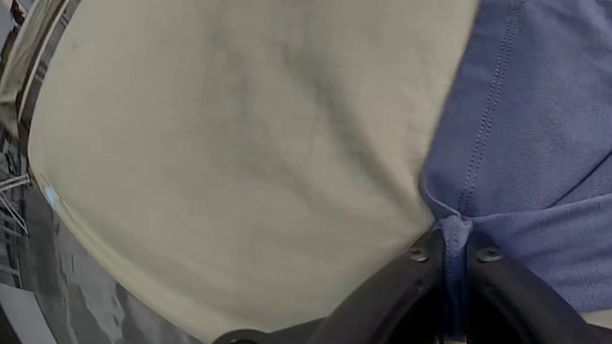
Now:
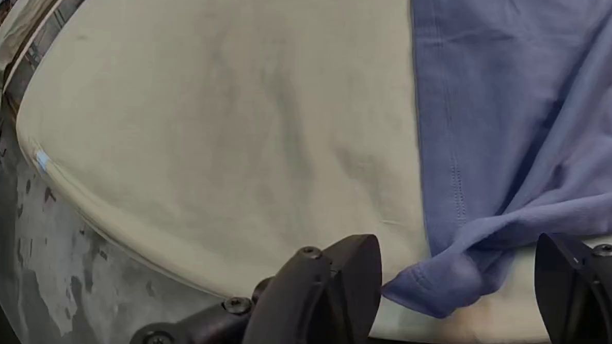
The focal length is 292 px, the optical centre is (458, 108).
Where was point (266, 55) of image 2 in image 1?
[297, 24]
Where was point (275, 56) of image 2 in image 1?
[310, 24]
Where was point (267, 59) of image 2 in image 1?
[298, 29]
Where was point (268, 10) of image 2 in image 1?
out of view
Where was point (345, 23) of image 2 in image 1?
out of view
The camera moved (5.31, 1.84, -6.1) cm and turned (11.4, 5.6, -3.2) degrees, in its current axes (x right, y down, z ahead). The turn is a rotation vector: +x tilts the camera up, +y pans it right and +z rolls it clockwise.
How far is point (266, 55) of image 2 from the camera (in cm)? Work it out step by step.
Match in image 1: (297, 24)
Lens distortion: too large to triangulate
Estimated depth ~ 19.5 cm
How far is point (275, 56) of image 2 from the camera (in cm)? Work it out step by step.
Match in image 1: (310, 24)
Lens distortion: too large to triangulate
Estimated depth ~ 19.5 cm
